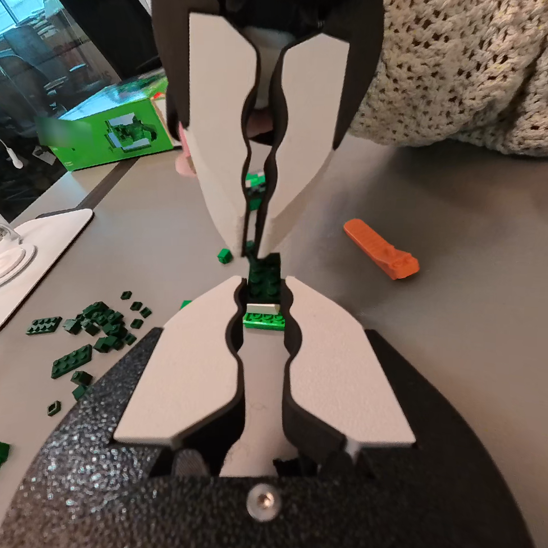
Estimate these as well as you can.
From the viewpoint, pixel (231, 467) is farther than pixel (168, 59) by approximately 23 mm.
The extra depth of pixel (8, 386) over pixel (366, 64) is 89 mm.
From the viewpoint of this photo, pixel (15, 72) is 2796 mm away.
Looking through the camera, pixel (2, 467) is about 170 mm away.
